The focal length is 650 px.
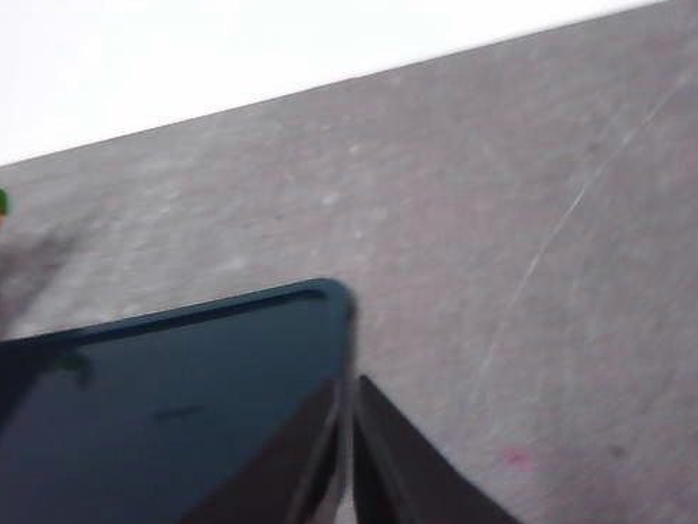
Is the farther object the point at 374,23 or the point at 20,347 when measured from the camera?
the point at 374,23

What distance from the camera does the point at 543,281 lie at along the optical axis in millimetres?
334

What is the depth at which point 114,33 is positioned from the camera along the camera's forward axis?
27.03 inches

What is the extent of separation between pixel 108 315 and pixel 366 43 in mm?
410

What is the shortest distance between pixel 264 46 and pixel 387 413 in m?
0.64

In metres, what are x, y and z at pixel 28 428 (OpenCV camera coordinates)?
(-0.168, 0.087, 0.344)

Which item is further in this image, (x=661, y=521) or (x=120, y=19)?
(x=120, y=19)

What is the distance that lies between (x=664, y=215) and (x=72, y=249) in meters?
0.43

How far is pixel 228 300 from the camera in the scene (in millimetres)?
391

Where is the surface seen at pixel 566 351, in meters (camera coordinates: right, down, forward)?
(0.096, 0.040, 0.291)

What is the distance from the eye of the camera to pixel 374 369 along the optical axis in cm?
31.4

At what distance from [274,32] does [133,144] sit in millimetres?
199

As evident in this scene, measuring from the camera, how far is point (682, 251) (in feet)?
1.06

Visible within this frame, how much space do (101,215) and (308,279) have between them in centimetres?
26.4

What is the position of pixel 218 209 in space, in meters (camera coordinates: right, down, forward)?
(-0.104, -0.042, 0.513)

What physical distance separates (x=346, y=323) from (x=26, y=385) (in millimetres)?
190

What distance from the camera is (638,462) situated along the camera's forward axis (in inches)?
9.38

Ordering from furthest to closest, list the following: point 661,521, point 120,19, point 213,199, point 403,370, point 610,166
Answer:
point 120,19
point 213,199
point 610,166
point 403,370
point 661,521

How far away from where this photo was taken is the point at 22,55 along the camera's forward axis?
0.70 meters

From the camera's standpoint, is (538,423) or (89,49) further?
(89,49)

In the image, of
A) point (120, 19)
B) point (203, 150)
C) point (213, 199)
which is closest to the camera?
point (213, 199)

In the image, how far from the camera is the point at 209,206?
52.0 cm

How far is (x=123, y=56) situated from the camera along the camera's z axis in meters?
0.70
